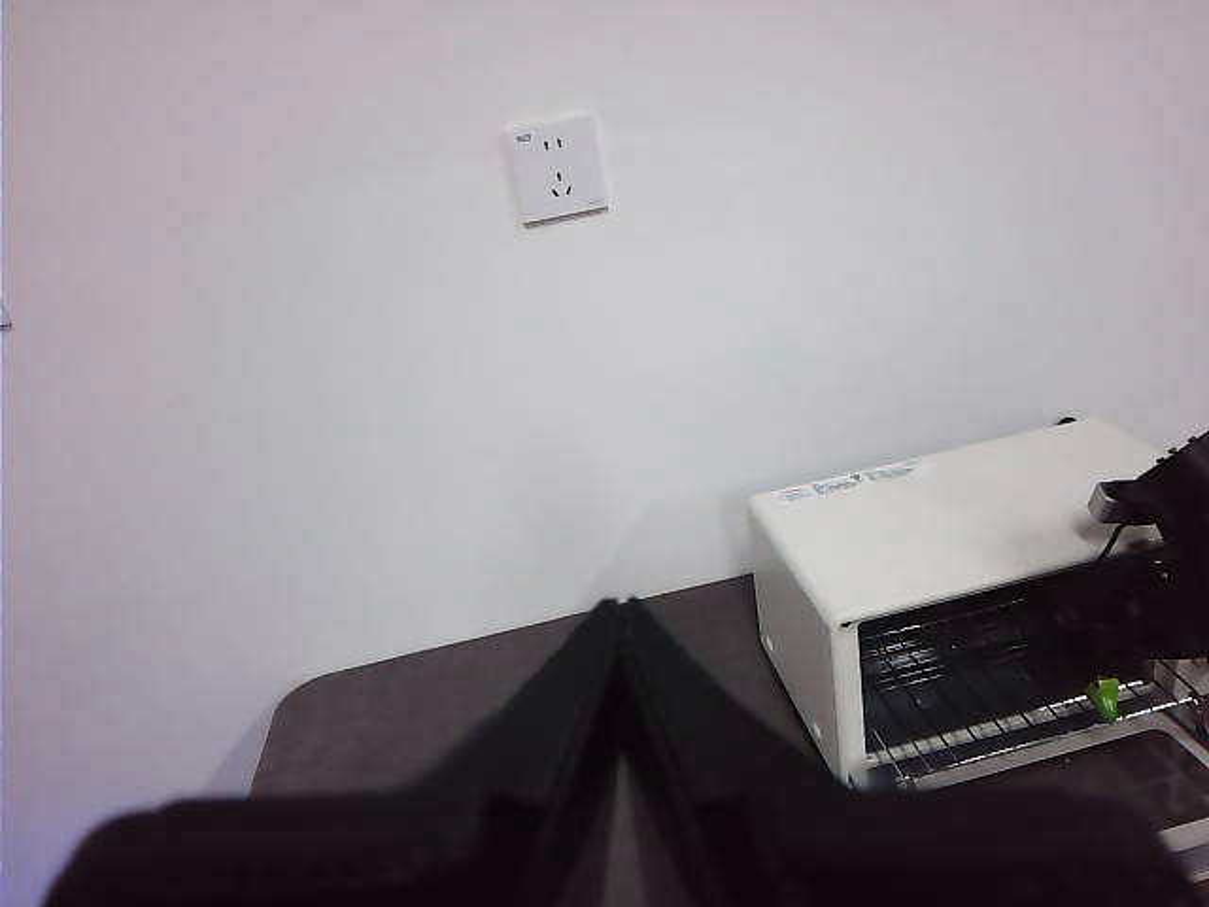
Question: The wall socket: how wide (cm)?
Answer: Around 8.6 centimetres across.

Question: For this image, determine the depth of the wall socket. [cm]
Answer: Estimated at 82.6 centimetres.

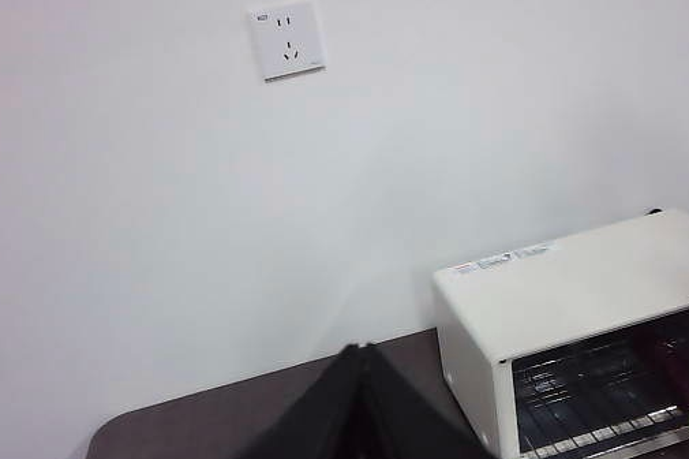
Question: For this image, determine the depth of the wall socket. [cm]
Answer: Estimated at 83.1 centimetres.

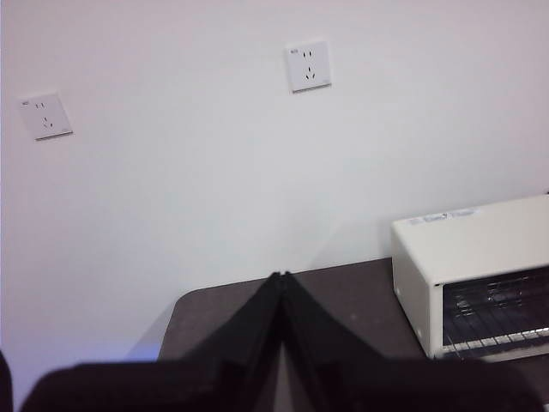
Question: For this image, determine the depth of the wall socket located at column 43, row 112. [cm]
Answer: Estimated at 83.6 centimetres.

